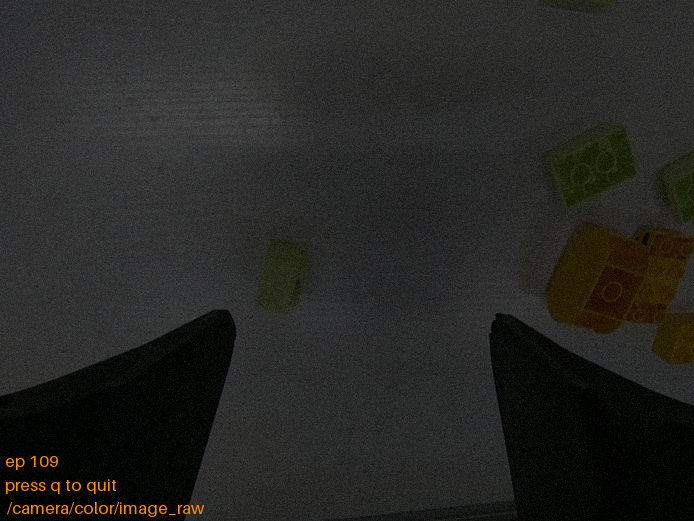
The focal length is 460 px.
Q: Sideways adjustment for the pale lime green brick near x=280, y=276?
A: left: 4.5cm
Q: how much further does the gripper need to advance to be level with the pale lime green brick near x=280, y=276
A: approximately 7.5cm
